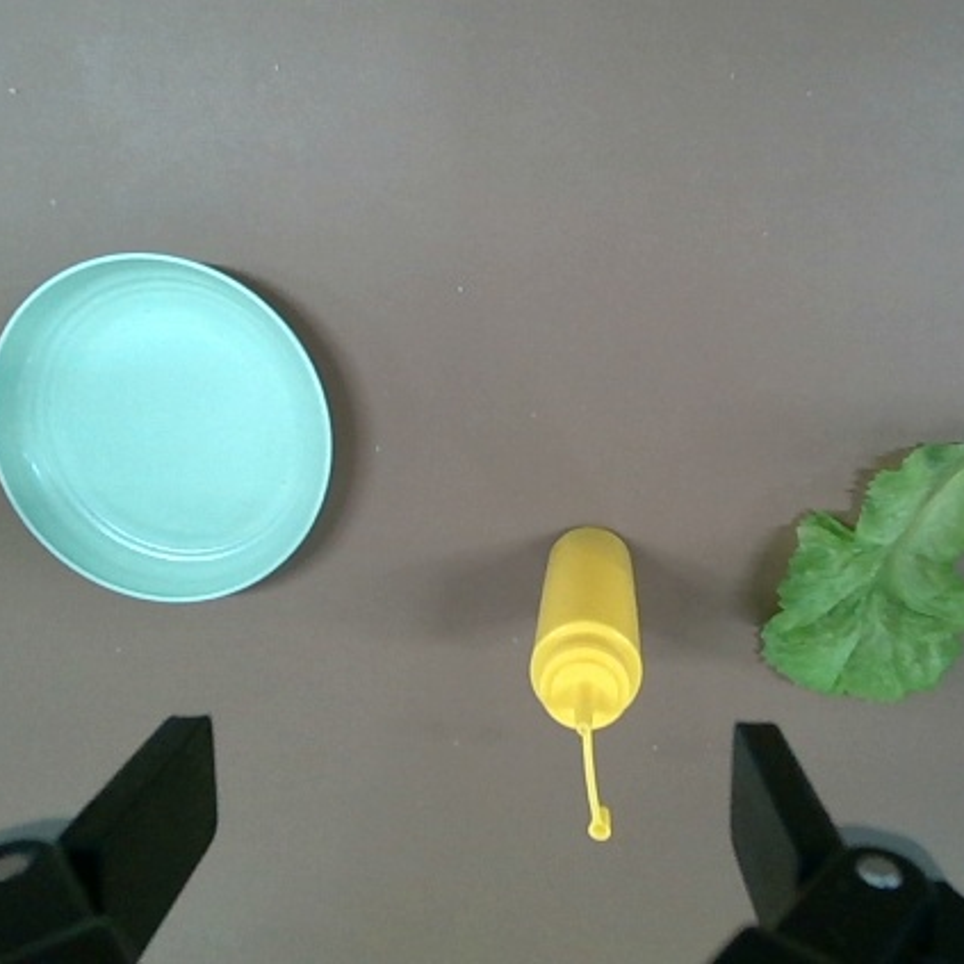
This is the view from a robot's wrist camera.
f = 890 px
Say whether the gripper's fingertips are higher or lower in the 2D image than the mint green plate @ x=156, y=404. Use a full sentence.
In the 2D image, the gripper's fingertips appear lower than the mint green plate @ x=156, y=404.

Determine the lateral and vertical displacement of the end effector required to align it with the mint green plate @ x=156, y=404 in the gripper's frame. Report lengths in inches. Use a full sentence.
The planar move that aligns the end effector with the mint green plate is 8.0 inches to the left and 1.2 inches up.

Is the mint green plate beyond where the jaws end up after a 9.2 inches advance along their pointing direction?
Yes.

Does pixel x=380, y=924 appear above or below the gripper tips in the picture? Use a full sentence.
In the picture, pixel x=380, y=924 is below the gripper tips.

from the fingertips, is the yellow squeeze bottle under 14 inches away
Yes.

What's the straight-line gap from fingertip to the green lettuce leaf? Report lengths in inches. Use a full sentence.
The green lettuce leaf lies roughly 15.2 inches from the fingertips.

